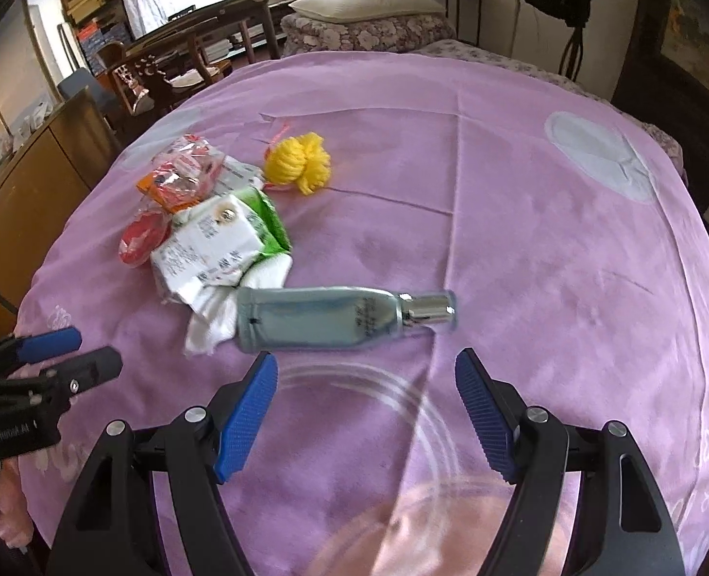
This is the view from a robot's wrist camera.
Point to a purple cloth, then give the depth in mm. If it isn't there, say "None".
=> (x=512, y=209), 193 millimetres
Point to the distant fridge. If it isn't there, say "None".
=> None
